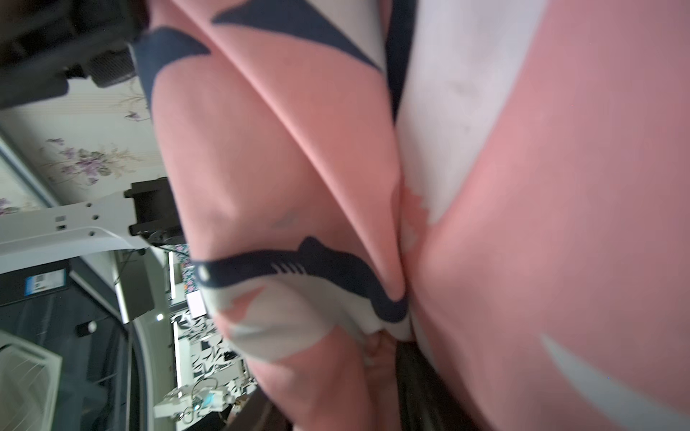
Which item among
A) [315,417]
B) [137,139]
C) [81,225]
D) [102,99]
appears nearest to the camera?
[315,417]

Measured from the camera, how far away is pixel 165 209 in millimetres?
326

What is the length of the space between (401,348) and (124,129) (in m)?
0.719

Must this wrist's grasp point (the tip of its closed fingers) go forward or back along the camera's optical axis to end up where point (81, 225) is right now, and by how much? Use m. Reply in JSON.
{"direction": "forward", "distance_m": 0.186}

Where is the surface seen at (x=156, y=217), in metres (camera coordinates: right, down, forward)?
(-0.249, 0.003, 0.320)

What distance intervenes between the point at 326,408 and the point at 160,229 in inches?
13.91

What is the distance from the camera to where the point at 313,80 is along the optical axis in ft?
0.170

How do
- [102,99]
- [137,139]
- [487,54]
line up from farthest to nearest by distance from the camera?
[137,139]
[102,99]
[487,54]

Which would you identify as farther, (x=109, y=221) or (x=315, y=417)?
(x=109, y=221)

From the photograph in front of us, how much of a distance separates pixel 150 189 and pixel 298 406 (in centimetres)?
36.6

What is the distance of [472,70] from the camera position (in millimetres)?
47

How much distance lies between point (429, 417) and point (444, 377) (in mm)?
15

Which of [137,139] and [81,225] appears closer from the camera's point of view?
[81,225]

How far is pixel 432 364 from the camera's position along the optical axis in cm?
7.7

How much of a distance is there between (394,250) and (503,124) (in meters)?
0.040

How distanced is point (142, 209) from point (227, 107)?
352 millimetres

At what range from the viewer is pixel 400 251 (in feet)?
0.250

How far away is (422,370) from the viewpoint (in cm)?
7.5

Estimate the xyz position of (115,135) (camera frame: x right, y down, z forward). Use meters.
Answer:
(-0.513, -0.165, 0.539)

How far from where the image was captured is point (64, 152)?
0.513 metres

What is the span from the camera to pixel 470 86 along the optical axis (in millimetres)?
47

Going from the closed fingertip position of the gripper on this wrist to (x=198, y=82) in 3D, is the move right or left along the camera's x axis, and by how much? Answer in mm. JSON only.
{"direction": "left", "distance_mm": 31}

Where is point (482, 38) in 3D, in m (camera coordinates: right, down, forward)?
(0.026, -0.030, 0.045)

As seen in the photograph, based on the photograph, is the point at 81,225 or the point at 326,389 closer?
the point at 326,389

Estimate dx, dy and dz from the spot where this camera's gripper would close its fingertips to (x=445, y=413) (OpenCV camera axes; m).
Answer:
(0.025, -0.004, -0.034)

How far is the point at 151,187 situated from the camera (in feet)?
1.066

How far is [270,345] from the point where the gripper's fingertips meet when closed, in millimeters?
42
